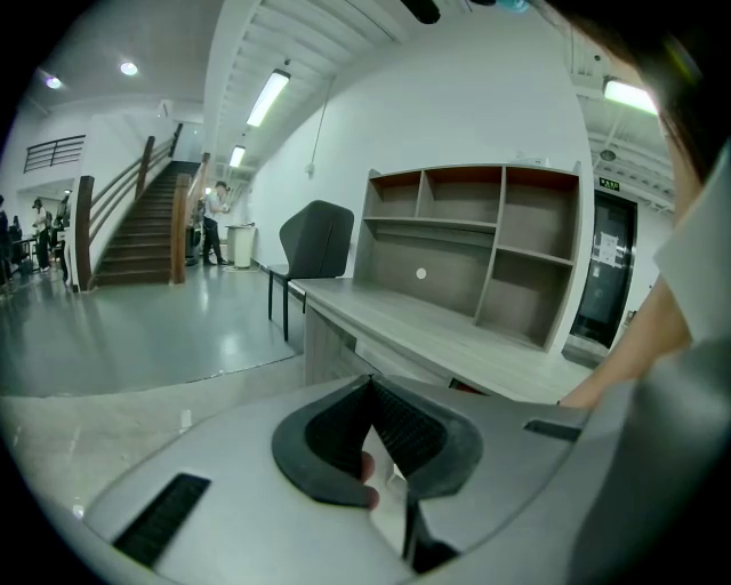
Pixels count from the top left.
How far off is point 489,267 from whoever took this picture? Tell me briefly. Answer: The distance from the camera to point 489,267 is 47.8 cm.
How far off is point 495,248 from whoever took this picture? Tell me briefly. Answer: The distance from the camera to point 495,248 is 46.0 cm.
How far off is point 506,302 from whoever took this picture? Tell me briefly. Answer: The distance from the camera to point 506,302 is 54.1 cm.
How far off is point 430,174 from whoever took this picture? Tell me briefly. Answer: The distance from the camera to point 430,174 is 61.5 cm.
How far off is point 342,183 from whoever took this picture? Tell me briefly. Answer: The distance from the camera to point 342,183 is 115.7 cm.
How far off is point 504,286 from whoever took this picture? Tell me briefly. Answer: The distance from the camera to point 504,286 is 54.4 cm.
